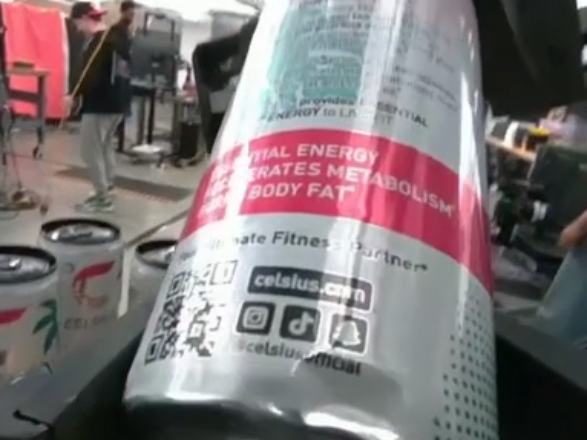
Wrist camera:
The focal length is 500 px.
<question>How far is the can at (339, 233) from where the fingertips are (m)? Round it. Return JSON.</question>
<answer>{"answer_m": 0.04}</answer>
